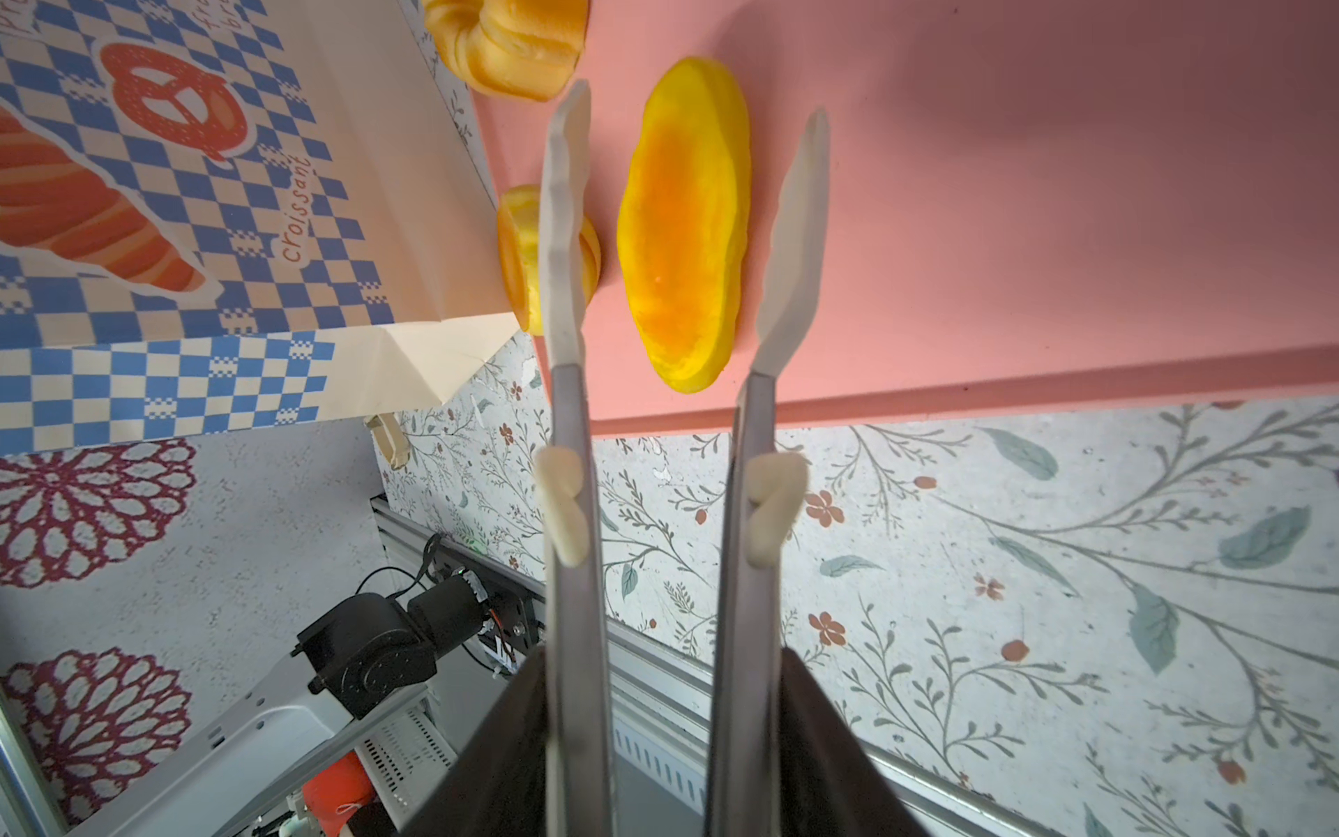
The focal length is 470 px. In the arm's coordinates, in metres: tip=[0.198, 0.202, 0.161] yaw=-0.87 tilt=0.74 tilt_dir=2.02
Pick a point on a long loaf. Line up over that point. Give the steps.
Long loaf: pixel (681, 217)
Spot straight below the gripper: (888, 453)
Gap right in the picture ~ -0.078 m
Gap up in the picture ~ 0.089 m
Picture right, in the arm's axes = (cos(yaw), sin(yaw)) = (cos(-0.87), sin(-0.87)) = (0.645, -0.764)
Picture up, in the arm's axes = (-sin(yaw), cos(yaw)) = (0.764, 0.645)
Move = gap right * picture right + gap up * picture up = -0.078 * (0.645, -0.764) + 0.089 * (0.764, 0.645) = (0.018, 0.117) m
New position = tip + move = (0.198, 0.202) + (0.018, 0.117) = (0.216, 0.319) m
Distance to move = sqrt(0.018**2 + 0.117**2) = 0.118 m
Lined up to begin with (within 0.02 m)? 0.118 >= 0.02, so no
